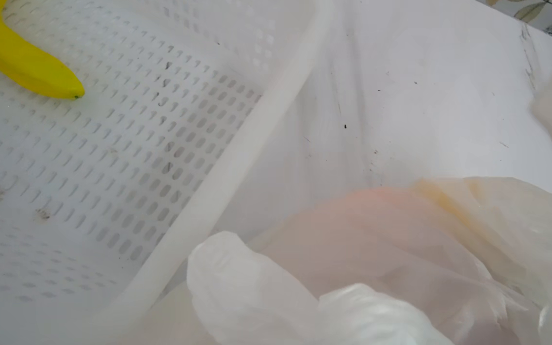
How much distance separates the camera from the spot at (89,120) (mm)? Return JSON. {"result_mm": 312}
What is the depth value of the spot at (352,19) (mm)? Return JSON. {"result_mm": 375}
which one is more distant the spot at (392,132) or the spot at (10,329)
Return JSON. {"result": "spot at (392,132)"}
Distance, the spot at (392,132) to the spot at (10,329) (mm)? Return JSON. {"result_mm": 294}
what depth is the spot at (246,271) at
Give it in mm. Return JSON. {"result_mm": 127}
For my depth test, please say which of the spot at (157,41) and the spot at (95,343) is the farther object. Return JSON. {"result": "spot at (157,41)"}
